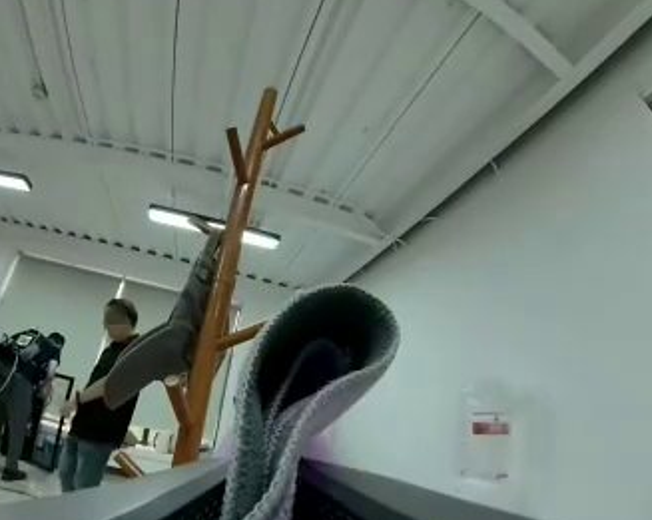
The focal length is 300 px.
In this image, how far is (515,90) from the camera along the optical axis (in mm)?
1632

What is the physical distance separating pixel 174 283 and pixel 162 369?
148.20 inches

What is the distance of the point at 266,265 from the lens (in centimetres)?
376.7

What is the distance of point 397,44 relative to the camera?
4.960 ft

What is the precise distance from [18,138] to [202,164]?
1701mm

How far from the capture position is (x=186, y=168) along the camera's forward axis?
2278mm

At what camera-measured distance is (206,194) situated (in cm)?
234.2

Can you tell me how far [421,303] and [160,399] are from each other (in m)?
3.225

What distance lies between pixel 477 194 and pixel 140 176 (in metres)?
2.532

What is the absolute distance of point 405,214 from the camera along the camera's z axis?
254.4 centimetres

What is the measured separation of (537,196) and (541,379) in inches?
38.66

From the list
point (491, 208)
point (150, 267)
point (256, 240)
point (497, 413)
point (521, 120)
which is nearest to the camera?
point (497, 413)

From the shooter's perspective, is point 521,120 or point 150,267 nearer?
point 521,120

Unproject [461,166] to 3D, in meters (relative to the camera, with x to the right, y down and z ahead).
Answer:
(0.920, -0.645, 2.029)

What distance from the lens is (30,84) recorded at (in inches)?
57.64

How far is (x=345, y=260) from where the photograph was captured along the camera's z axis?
3415mm

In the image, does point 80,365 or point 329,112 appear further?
point 80,365

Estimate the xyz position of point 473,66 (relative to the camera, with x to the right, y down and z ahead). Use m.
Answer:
(0.841, -1.090, 1.558)

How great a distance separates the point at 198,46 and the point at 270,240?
1.518m

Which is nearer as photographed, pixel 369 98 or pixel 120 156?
pixel 369 98

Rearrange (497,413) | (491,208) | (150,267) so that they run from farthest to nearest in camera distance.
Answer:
(150,267) → (491,208) → (497,413)

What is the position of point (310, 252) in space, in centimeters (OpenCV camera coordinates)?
(-17.5, -9.3, 341.1)

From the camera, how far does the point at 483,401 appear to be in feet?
4.343
